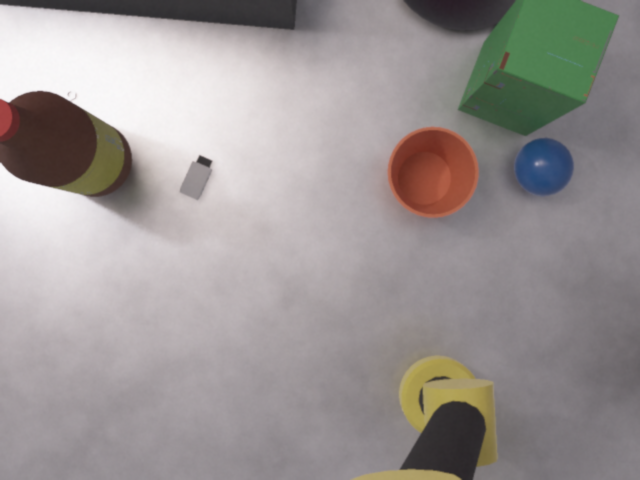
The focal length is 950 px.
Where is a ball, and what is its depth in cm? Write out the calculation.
Pixel: (544, 167)
Opposite edges: (514, 167), (573, 167)
Span in the image = 573 - 514 = 59 px
Real span: about 5.5 cm
Depth = focal length * real span / span in the image = 950 * 5.5 / 59 = 88.6 cm
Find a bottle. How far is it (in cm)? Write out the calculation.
Pixel: (61, 145)
Opposite edges: (53, 188), (72, 102)
Span in the image = sqrt((72 - 53)^2 + (188 - 102)^2) = 88 px
Real span: about 7.3 cm
Depth = focal length * real span / span in the image = 950 * 7.3 / 88 = 78.8 cm
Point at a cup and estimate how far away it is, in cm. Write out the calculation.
Pixel: (433, 172)
Opposite edges: (395, 147), (470, 197)
Span in the image = sqrt((470 - 395)^2 + (197 - 147)^2) = 90 px
Real span: about 8.3 cm
Depth = focal length * real span / span in the image = 950 * 8.3 / 90 = 87.6 cm
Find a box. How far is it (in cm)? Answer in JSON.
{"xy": [538, 63], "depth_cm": 73.6}
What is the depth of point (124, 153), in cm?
91.5
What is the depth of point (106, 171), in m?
0.862
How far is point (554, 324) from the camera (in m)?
0.951
